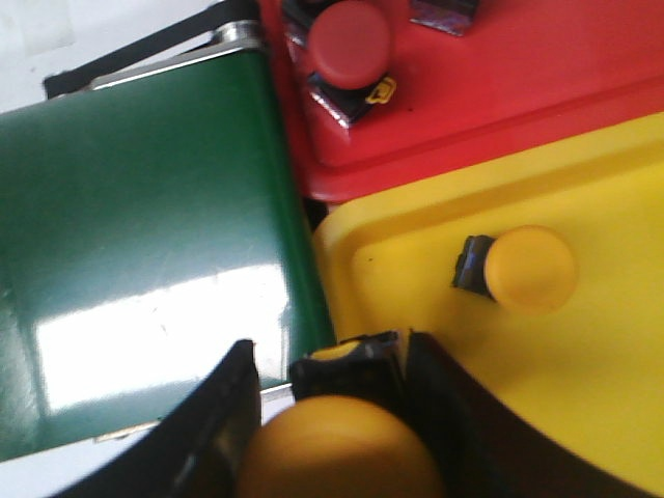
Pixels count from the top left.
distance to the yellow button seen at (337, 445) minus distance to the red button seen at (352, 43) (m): -0.140
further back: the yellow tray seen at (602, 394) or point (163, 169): yellow tray seen at (602, 394)
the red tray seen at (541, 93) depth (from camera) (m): 0.297
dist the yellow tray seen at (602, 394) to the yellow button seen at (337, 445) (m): 0.250
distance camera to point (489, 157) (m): 0.268
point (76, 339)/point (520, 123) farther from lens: point (520, 123)
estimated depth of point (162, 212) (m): 0.231
